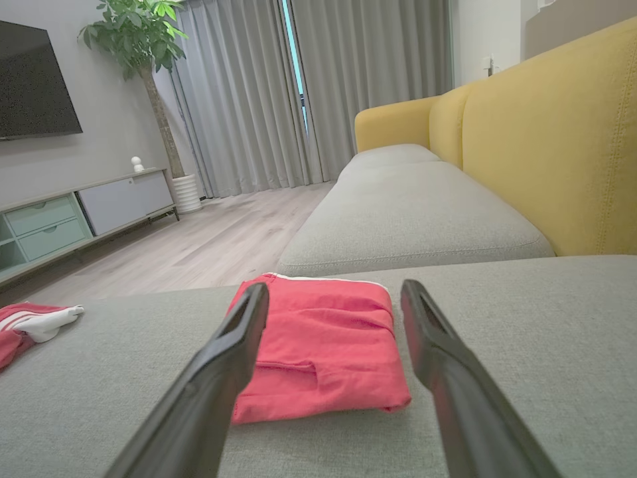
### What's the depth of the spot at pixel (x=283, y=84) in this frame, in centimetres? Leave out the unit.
361.2

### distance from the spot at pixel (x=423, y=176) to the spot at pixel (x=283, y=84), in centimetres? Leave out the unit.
290.6

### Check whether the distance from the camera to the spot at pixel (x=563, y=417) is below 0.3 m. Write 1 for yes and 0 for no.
1

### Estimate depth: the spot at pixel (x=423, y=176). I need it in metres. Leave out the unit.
1.180

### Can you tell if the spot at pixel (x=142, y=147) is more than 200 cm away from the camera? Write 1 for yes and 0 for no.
1

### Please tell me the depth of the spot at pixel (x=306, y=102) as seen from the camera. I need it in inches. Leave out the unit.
142.8

